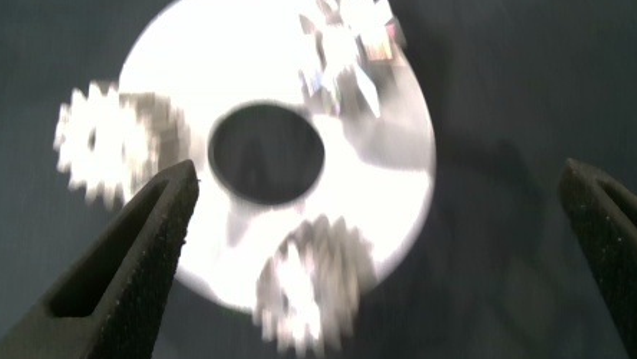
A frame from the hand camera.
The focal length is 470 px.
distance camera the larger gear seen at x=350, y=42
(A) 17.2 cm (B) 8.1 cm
A
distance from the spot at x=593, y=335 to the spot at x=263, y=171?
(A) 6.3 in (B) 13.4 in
A
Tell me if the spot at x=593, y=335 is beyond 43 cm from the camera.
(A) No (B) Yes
A
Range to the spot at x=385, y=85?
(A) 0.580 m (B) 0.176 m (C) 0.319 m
B
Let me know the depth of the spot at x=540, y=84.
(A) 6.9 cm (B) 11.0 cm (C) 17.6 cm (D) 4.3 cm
C
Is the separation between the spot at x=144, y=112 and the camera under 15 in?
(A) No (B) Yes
B
